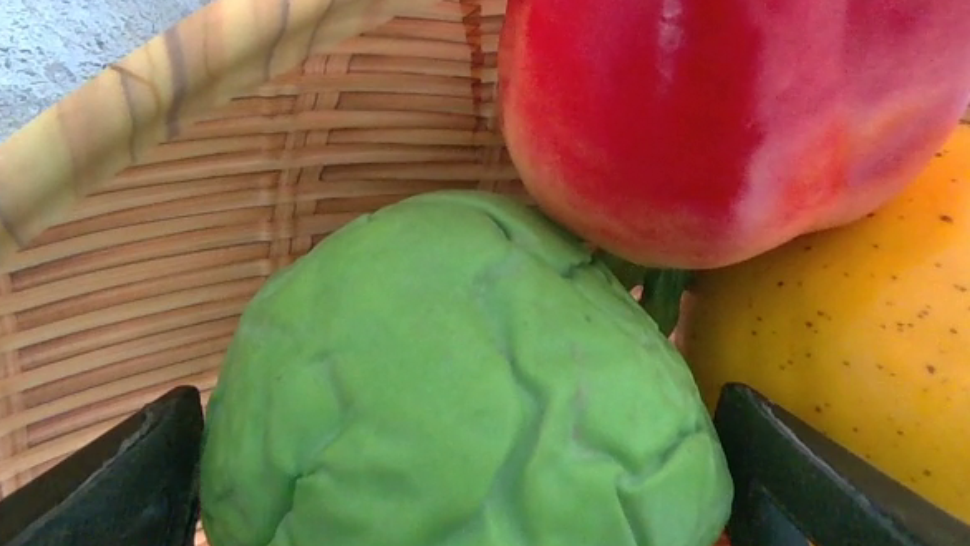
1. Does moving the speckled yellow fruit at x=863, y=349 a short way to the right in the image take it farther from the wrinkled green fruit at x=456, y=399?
Yes.
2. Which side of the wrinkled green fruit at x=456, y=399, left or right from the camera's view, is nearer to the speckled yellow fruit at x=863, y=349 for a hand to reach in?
Right.
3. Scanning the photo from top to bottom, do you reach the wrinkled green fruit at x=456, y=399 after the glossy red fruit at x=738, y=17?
Yes.
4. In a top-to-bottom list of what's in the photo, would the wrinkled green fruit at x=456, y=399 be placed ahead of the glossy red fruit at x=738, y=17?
No.
